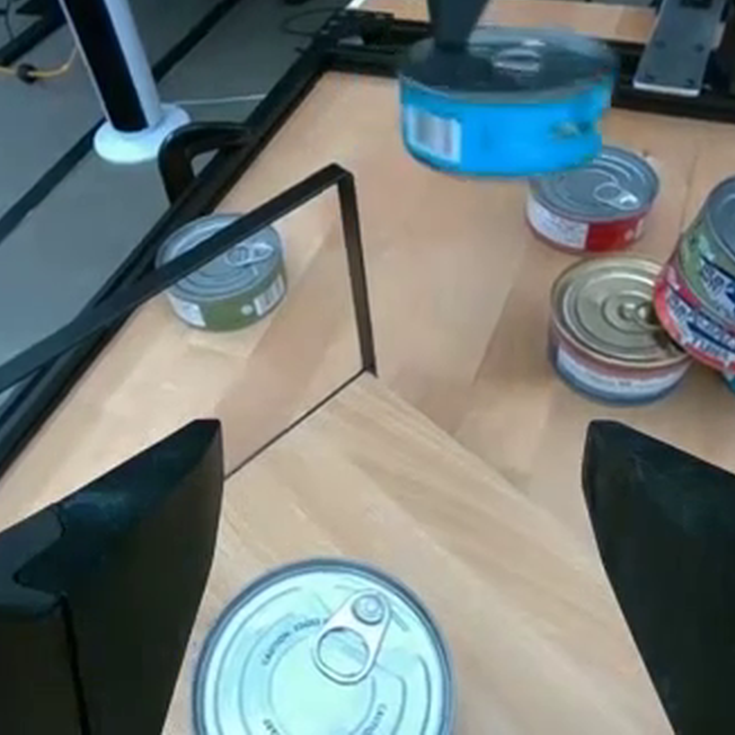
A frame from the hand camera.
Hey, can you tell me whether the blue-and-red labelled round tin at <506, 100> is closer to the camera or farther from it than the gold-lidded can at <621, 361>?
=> closer
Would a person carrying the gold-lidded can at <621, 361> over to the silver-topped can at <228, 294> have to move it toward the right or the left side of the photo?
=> left
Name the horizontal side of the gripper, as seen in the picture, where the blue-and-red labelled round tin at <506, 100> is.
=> right
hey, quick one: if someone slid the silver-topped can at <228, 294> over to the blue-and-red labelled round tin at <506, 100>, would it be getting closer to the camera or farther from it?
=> closer
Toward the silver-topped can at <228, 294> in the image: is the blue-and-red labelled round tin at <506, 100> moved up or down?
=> down
